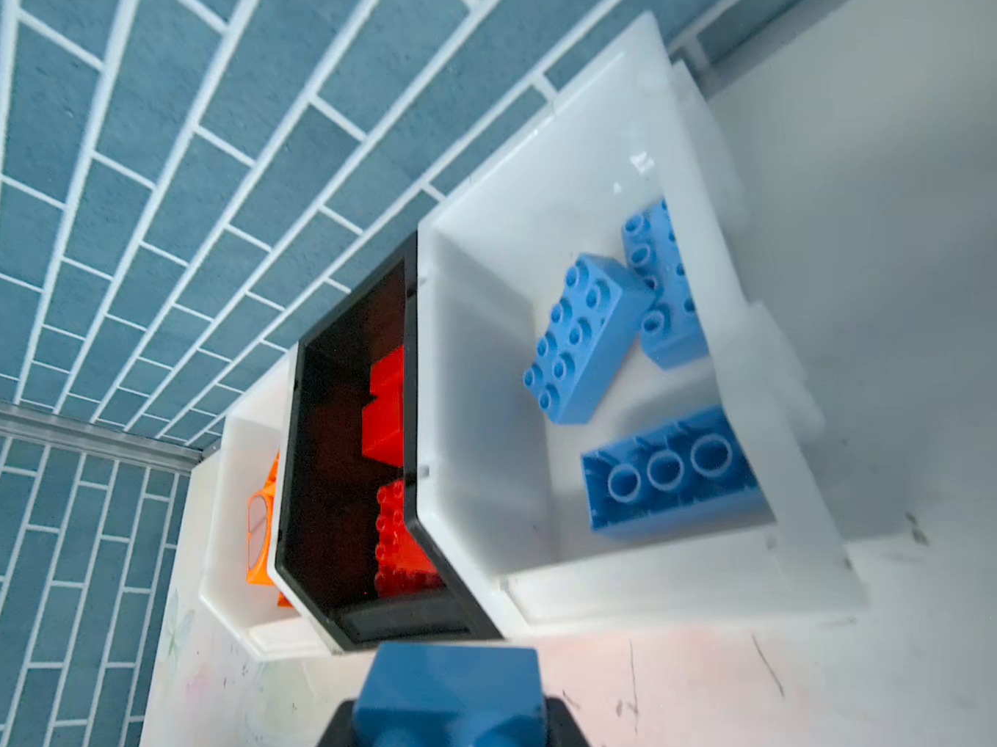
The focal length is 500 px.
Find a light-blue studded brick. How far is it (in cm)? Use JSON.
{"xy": [592, 331], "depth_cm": 20.8}
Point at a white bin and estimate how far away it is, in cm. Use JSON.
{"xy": [621, 147], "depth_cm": 19.8}
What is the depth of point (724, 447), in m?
0.173
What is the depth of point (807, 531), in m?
0.127
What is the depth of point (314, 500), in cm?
29.1
